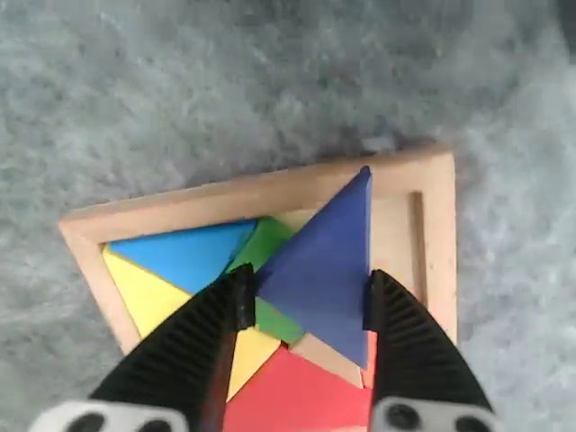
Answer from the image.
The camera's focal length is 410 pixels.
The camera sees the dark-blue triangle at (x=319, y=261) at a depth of 4.6 inches.
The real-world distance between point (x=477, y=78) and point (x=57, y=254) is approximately 6.1 inches.
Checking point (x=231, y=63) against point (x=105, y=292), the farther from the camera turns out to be point (x=105, y=292).
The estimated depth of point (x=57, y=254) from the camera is 6.0 inches.
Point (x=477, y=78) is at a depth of 4.9 inches.
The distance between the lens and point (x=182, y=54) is 4.8 inches.
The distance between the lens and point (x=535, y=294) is 6.6 inches.
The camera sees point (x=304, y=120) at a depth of 5.1 inches.
